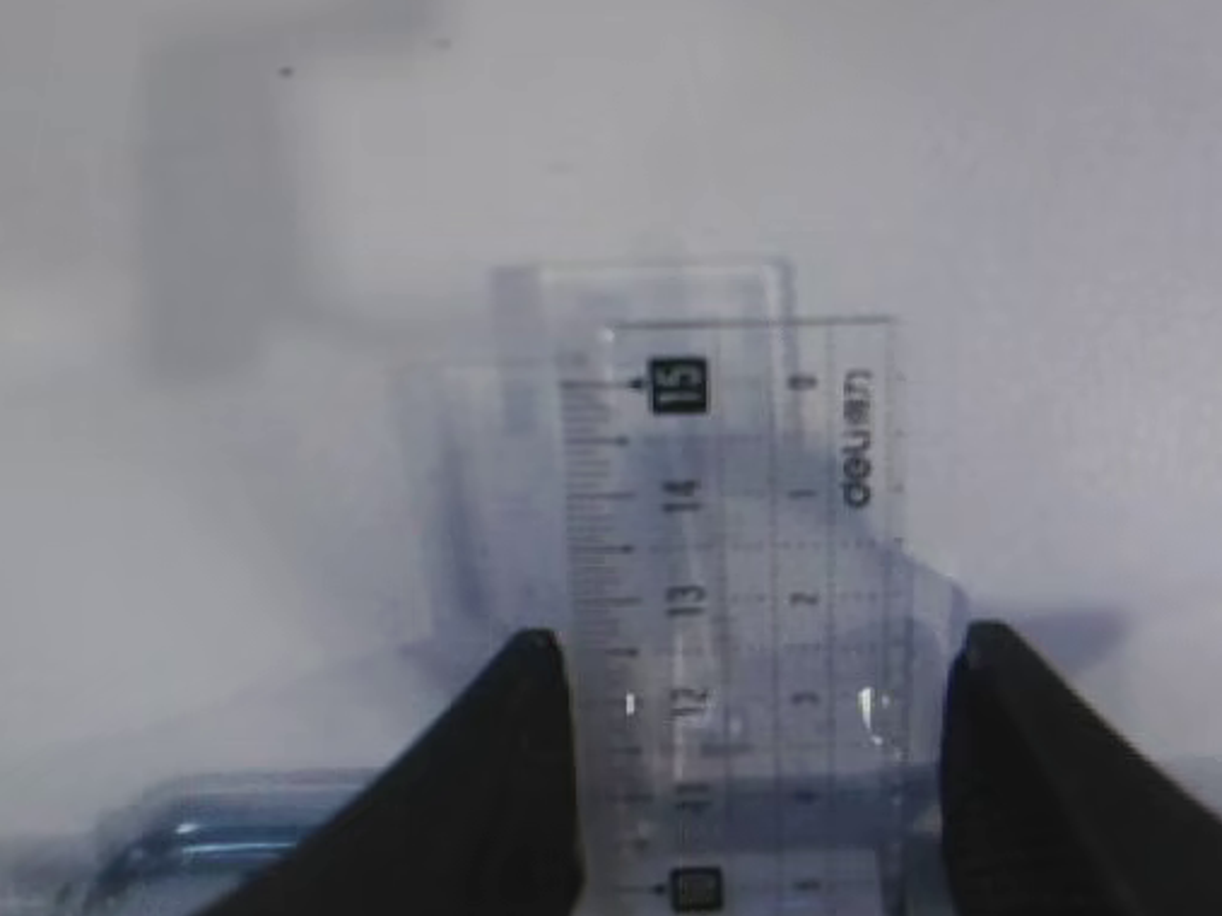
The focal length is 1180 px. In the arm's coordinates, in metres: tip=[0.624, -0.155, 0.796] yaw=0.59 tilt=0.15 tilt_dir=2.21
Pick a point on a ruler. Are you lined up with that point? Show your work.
Ruler: pixel (736, 553)
Where the gripper would land: (752, 660)
Error right in the picture ≈ -0.002 m
Error up in the picture ≈ 0.015 m
Picture right, in the arm's axes = (cos(yaw), sin(yaw)) = (cos(0.59), sin(0.59)) = (0.831, 0.556)
Picture up, in the arm's axes = (-sin(yaw), cos(yaw)) = (-0.556, 0.831)
Move = error right * picture right + error up * picture up = -0.002 * (0.831, 0.556) + 0.015 * (-0.556, 0.831) = (-0.010, 0.011) m
Target = tip + move = (0.624, -0.155) + (-0.010, 0.011) = (0.614, -0.144) m
Distance to move = sqrt((-0.010)^2 + 0.011^2) = 0.015 m
Lined up (within 0.02 m)? 0.015 < 0.02, so yes
